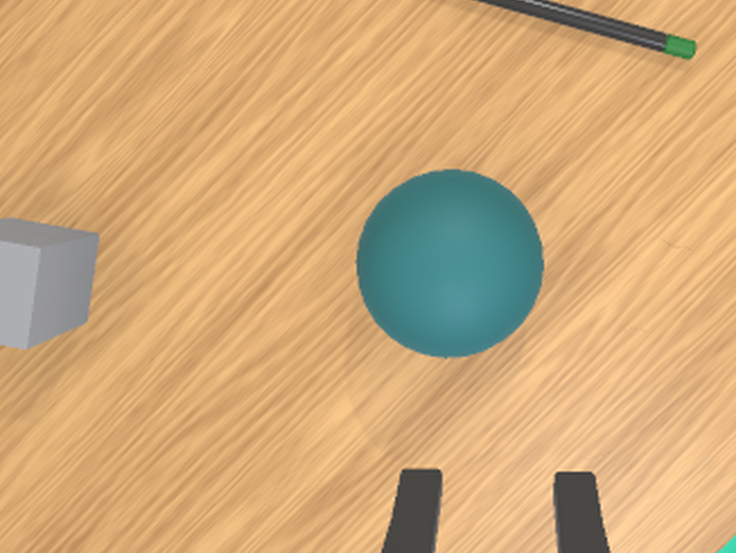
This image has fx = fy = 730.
- Which is at a greater distance from the camera, the block seen at (x=10, y=281) or the ball seen at (x=450, y=262)?
= block
- Can you tell if the pen seen at (x=552, y=12) is more than 0.5 metres away from the camera? Write 1 for yes and 0 for no.
= 0
- How much distance separates the camera from the surface at (x=425, y=120)? [metres] Roughly is fine.
= 0.29
- Estimate how far the ball seen at (x=450, y=262) lies from the pen seen at (x=552, y=12) in the physical scene. [metres] Roughly is fine.
= 0.11
